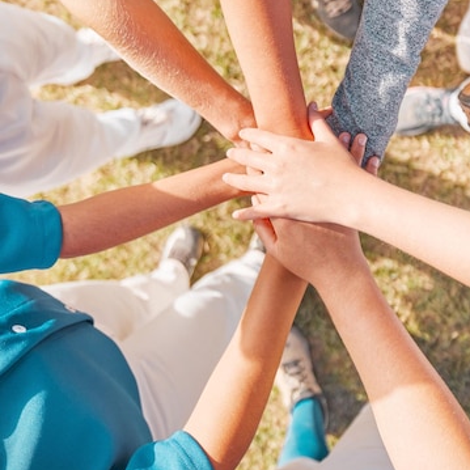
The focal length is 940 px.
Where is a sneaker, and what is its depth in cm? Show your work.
Location: (297, 373)
Endpoints: (291, 329), (325, 419)
Apparent size = √((325 − 291)² + (419 − 329)²) = 96 px
Actual size ≈ 22.5 cm
Distance = focal length × actual size ÷ apparent size = 940 × 22.5 ÷ 96 = 220.3 cm
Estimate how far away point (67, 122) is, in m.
1.94
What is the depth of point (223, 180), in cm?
164.5
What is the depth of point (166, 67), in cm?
150.0
